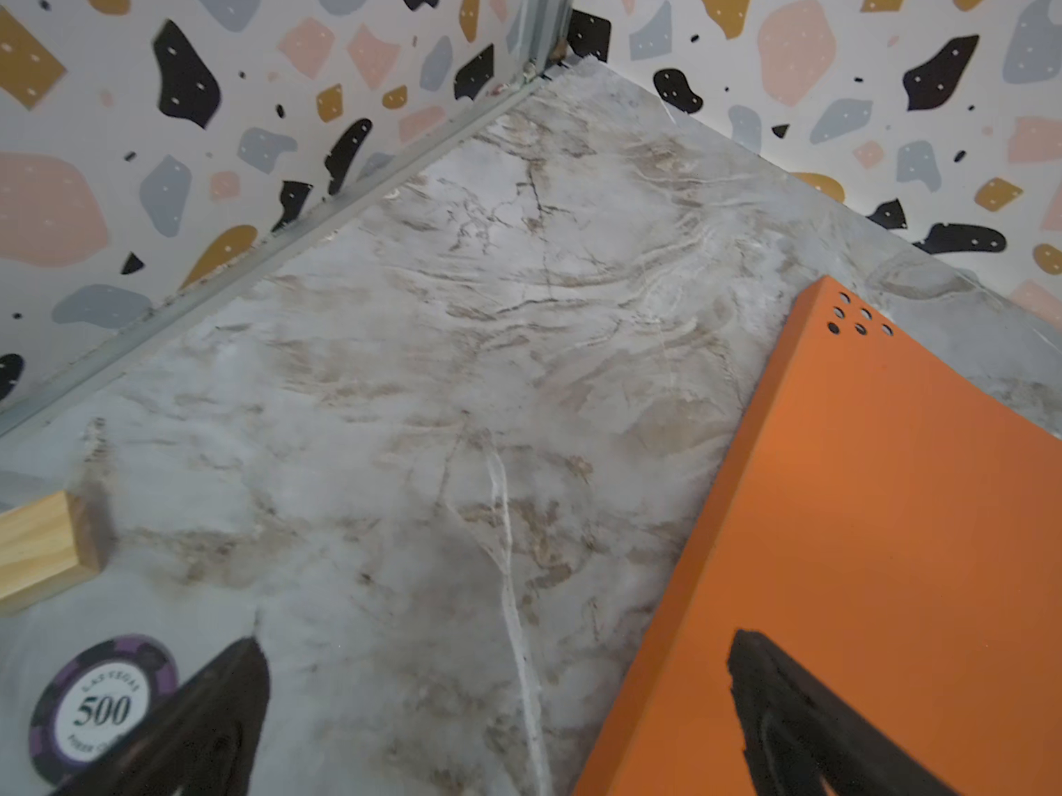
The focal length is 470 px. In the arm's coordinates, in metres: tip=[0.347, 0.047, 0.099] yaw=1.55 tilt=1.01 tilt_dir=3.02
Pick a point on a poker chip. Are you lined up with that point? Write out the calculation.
Poker chip: at (99, 706)
Spot straight below the gripper: (453, 684)
Offset right in the image ≈ -0.117 m
Offset up in the image ≈ -0.005 m
Image right, in the arm's axes = (cos(yaw), sin(yaw)) = (cos(1.55), sin(1.55)) = (0.021, 1.000)
Image up, in the arm's axes = (-sin(yaw), cos(yaw)) = (-1.000, 0.021)
Move = offset right · image right + offset up · image up = -0.117 · (0.021, 1.000) + (-0.005) · (-1.000, 0.021) = (0.003, -0.117) m
Target = tip + move = (0.347, 0.047) + (0.003, -0.117) = (0.350, -0.070) m
Distance to move = √(0.003² + (-0.117)²) = 0.117 m
Lined up (within 0.02 m)? 0.117 ≥ 0.02, so no
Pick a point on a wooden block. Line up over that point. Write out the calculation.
Wooden block: at (28, 549)
Spot straight below the gripper: (453, 684)
Offset right in the image ≈ -0.151 m
Offset up in the image ≈ 0.039 m
Image right, in the arm's axes = (cos(yaw), sin(yaw)) = (cos(1.55), sin(1.55)) = (0.021, 1.000)
Image up, in the arm's axes = (-sin(yaw), cos(yaw)) = (-1.000, 0.021)
Move = offset right · image right + offset up · image up = -0.151 · (0.021, 1.000) + 0.039 · (-1.000, 0.021) = (-0.042, -0.150) m
Target = tip + move = (0.347, 0.047) + (-0.042, -0.150) = (0.305, -0.103) m
Distance to move = √((-0.042)² + (-0.150)²) = 0.156 m
Lined up before the move (within 0.02 m)? 0.156 ≥ 0.02, so no
